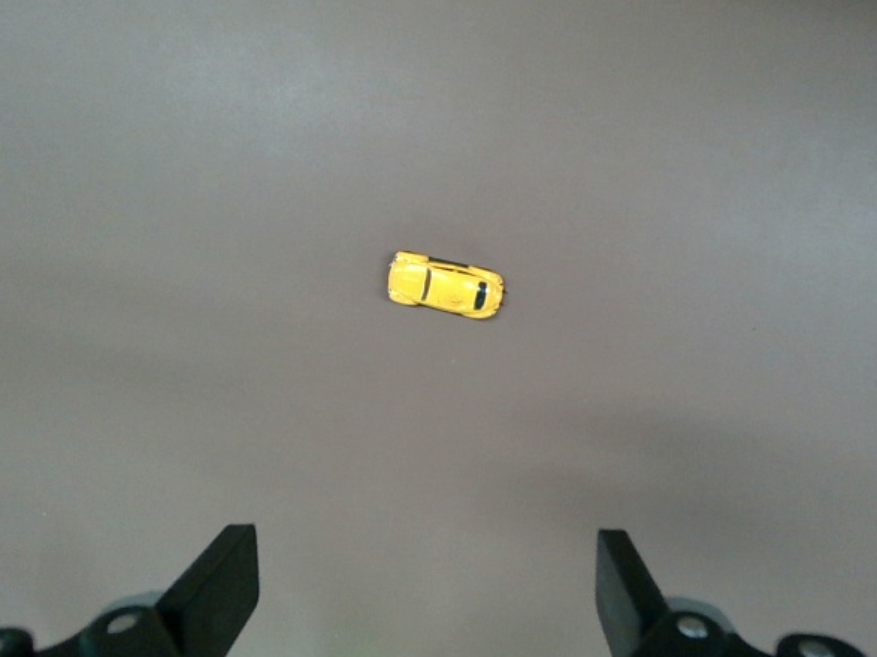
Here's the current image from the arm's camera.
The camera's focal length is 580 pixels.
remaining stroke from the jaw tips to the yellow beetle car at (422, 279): 36.8cm
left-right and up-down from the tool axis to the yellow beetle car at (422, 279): Left: 2.9cm and up: 6.3cm
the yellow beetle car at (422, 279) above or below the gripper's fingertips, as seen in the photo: Above
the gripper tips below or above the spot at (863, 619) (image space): Above
